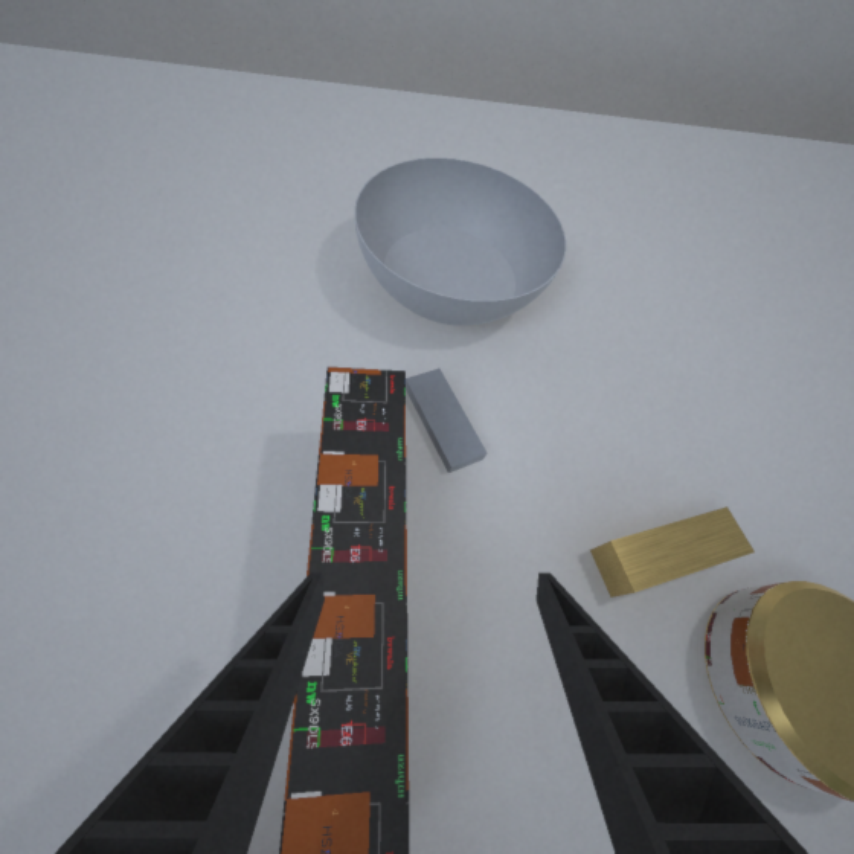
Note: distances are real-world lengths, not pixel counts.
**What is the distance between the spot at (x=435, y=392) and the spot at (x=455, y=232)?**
around 15.6 cm

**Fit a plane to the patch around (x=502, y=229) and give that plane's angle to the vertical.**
around 34°

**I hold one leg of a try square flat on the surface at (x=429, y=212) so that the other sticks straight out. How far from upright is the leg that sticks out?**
around 54°

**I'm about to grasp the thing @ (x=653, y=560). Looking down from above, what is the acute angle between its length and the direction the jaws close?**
around 16°

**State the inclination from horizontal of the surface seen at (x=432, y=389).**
around 0°

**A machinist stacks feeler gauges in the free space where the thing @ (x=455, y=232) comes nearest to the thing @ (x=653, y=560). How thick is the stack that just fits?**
around 14.2 cm

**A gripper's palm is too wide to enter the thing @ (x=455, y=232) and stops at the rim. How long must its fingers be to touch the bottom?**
around 4.2 cm

